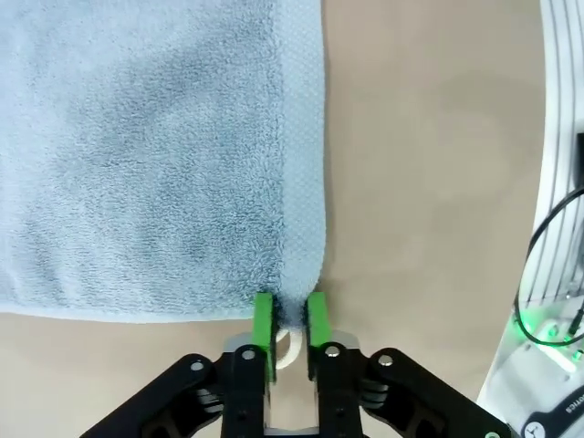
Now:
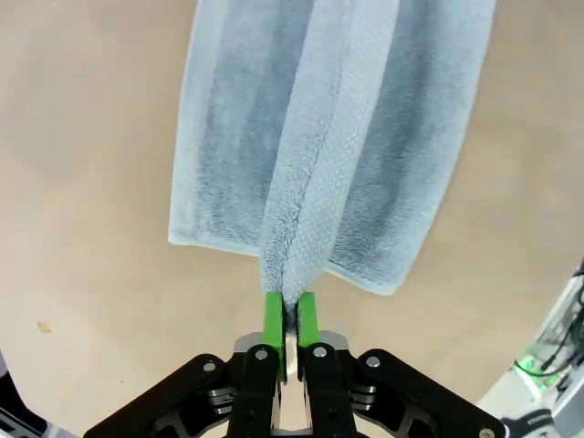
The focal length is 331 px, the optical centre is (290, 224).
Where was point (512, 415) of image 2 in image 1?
[544, 406]
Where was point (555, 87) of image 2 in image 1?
out of view
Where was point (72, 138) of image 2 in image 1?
out of view
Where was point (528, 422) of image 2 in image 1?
[568, 411]
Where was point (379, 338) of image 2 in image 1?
hidden
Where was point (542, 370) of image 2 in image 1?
[572, 334]
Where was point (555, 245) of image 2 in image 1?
[468, 144]
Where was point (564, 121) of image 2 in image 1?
out of view
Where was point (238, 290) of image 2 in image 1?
[35, 341]
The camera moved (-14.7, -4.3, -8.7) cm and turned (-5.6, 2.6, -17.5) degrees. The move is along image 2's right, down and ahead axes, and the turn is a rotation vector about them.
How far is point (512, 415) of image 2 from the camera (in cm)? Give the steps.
Same point in image 1: (544, 406)
Lens distortion: too large to triangulate
Estimated depth ≈ 38.2 cm
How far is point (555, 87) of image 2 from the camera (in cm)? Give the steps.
Same point in image 1: out of view, so can't triangulate
Estimated depth ≈ 17.6 cm
